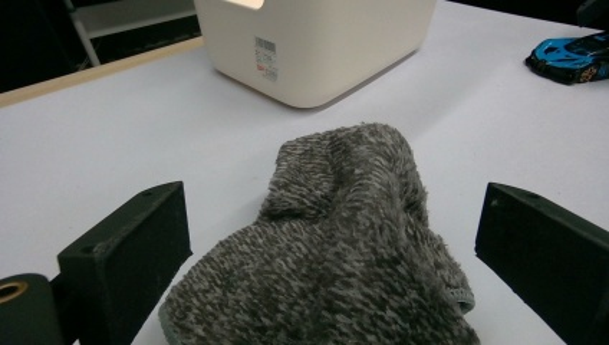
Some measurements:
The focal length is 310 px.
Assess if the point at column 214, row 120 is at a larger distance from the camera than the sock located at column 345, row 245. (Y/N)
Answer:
Y
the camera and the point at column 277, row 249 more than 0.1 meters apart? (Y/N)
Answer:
Y
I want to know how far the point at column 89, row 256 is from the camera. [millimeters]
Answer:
57 millimeters
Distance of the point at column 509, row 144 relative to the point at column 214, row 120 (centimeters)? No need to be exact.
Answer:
26 centimeters
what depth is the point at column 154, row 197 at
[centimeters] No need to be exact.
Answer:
8 centimeters
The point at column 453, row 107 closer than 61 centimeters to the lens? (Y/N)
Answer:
Y
